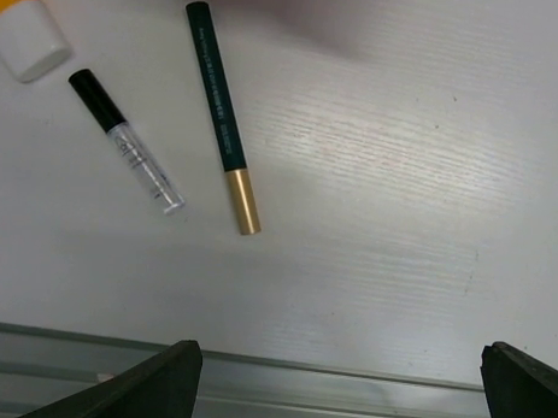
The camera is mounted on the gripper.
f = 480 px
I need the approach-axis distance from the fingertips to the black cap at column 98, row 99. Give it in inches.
About 6.6 inches.

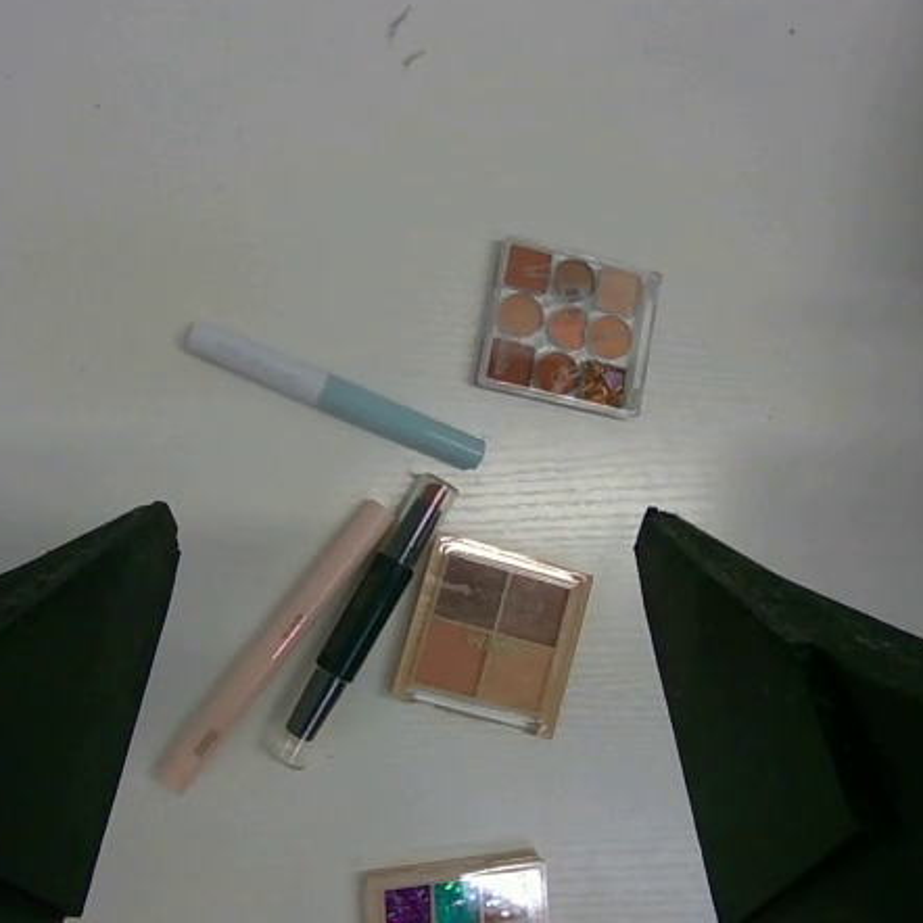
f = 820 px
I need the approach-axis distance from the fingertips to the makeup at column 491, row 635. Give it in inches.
About 2.5 inches.

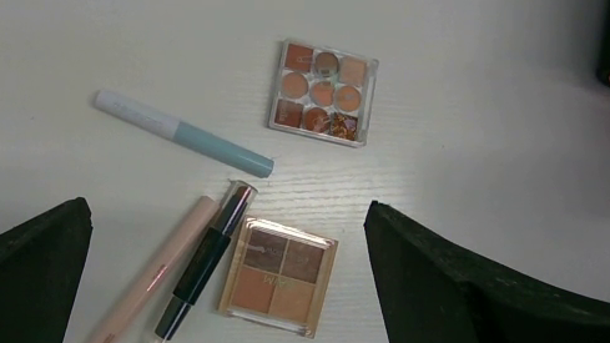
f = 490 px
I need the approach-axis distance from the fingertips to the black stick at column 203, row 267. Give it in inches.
About 2.5 inches.

